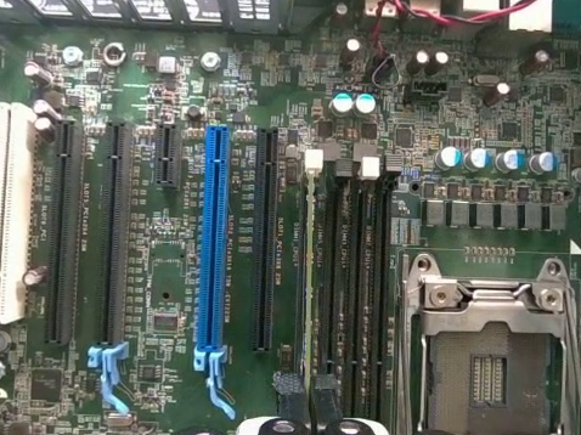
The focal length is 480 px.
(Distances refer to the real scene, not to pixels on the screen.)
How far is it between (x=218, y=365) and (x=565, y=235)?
0.16 meters

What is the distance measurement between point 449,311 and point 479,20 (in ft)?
0.38

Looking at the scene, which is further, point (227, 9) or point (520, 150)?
point (520, 150)

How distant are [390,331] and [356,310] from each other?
17 mm

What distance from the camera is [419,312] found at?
0.655 feet

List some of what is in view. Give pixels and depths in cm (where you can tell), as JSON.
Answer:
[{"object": "thin green ram", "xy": [309, 280]}, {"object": "white slot clip", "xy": [314, 160], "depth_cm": 18.5}, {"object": "motherboard", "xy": [163, 96], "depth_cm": 20.1}, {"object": "empty CPU socket", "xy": [490, 368], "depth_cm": 20.1}]

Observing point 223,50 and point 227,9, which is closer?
point 227,9

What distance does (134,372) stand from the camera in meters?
0.20

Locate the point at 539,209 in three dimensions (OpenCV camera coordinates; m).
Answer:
(0.104, -0.003, 0.200)

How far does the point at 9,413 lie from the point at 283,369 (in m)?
0.11

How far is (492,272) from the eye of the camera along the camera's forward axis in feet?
0.67

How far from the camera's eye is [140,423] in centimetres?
19.5

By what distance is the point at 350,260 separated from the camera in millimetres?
199

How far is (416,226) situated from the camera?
0.20 metres

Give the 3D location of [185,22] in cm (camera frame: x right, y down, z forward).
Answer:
(-4.4, -8.1, 19.6)

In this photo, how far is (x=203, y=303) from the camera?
19.1 cm

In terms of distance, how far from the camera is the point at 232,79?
7.99 inches
